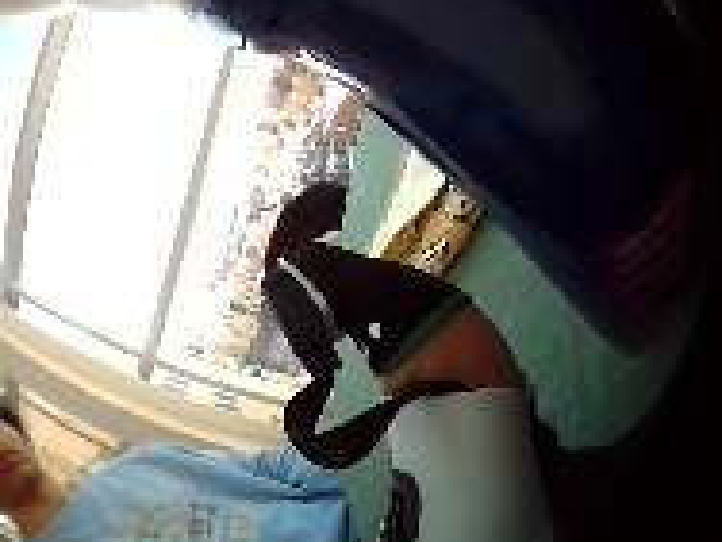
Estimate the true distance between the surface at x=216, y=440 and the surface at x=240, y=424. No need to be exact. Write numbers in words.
Seventeen centimetres.
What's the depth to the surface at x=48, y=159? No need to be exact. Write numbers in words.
One hundred nine centimetres.
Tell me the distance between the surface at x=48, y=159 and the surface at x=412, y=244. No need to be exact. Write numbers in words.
Two hundred twenty-five centimetres.
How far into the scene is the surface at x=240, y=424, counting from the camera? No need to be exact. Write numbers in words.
One hundred forty-seven centimetres.
